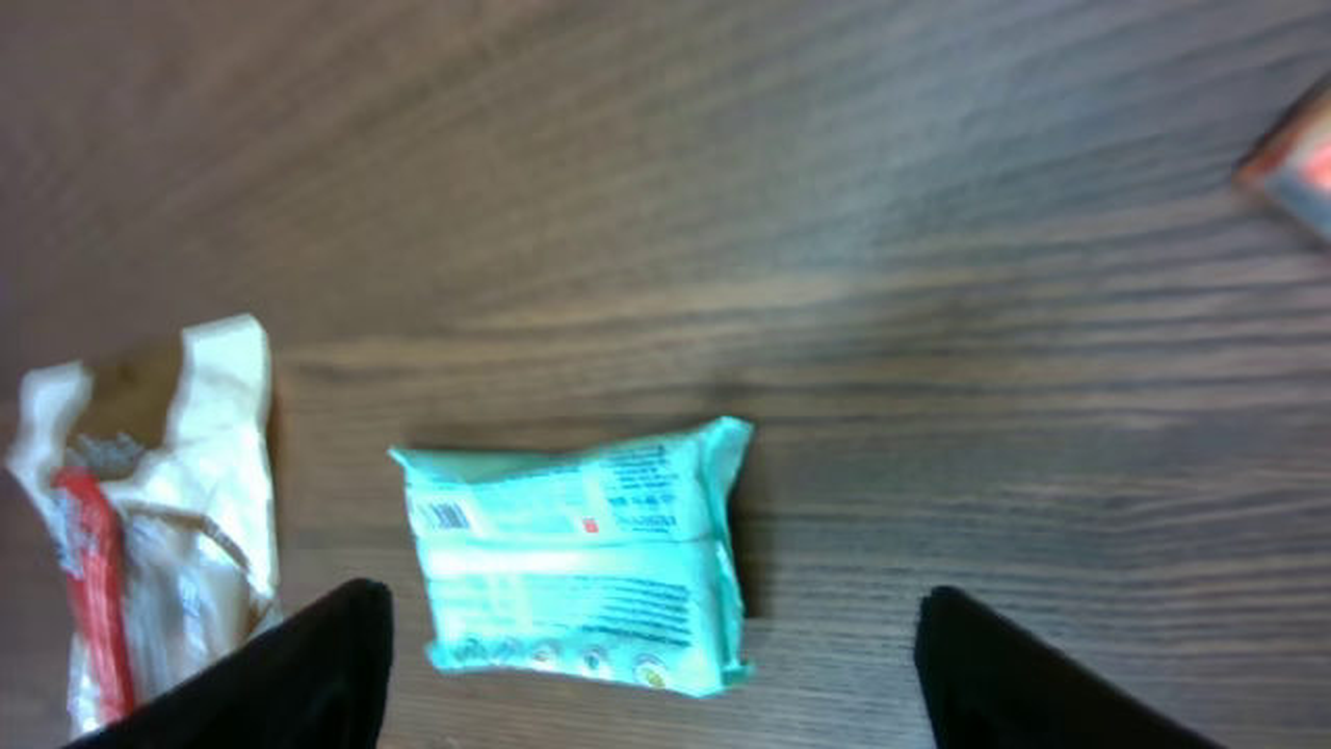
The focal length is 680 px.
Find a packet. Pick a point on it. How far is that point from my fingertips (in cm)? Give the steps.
Where the fingertips would meet: pixel (658, 619), depth ≈ 9.5 cm
Packet: pixel (570, 541), depth ≈ 20.3 cm
Ahead = object depth - fingertip depth = 20.3 - 9.5 = 10.8 cm
Right of the fingertips ≈ -2.6 cm
Down from the fingertips ≈ 1.6 cm
Distance = √(ahead² + right² + down²) = √(10.8² + (-2.6)² + 1.6²) = 11.2 cm
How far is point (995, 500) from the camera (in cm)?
18.1
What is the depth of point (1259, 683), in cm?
16.5
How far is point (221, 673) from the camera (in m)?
0.065
